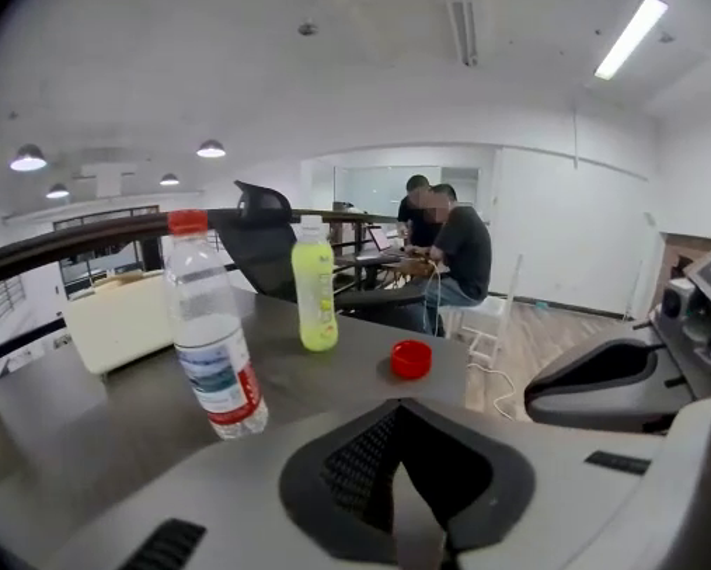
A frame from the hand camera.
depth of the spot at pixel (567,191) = 169 centimeters.
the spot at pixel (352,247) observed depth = 164 centimeters.
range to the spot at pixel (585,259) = 172 centimeters.
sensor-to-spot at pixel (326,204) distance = 445 centimeters.
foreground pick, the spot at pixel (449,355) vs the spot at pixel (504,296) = The spot at pixel (449,355).
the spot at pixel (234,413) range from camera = 17 centimeters.
